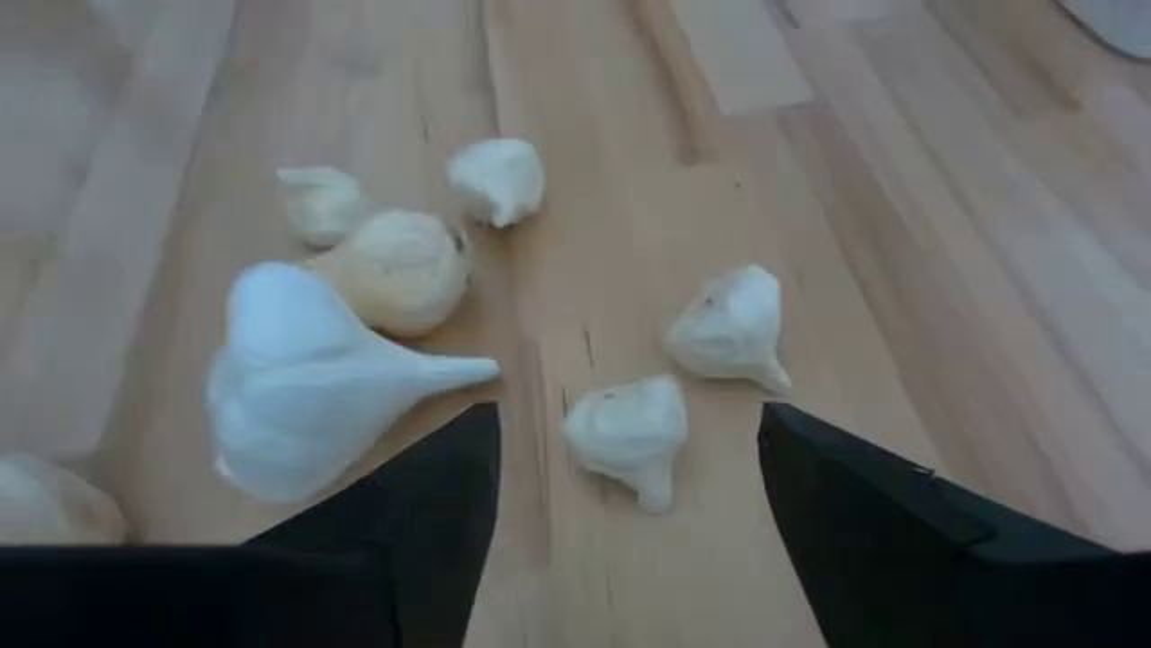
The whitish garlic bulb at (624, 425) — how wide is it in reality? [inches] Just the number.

1.1

